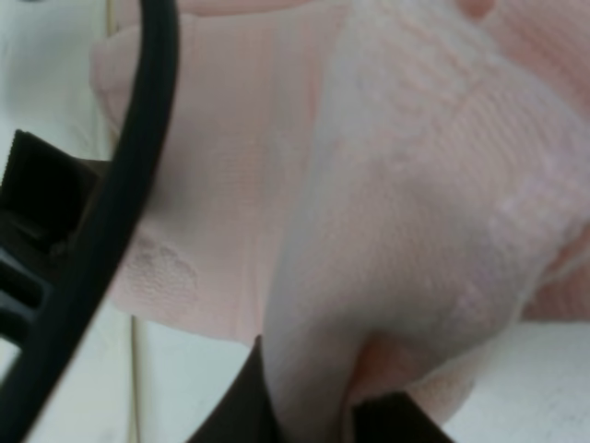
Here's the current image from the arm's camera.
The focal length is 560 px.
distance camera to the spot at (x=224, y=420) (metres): 0.09
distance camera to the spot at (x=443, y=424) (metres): 0.18
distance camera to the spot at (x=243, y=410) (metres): 0.09
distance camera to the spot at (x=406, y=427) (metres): 0.08
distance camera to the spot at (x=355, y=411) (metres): 0.09
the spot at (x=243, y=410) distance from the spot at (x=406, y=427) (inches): 1
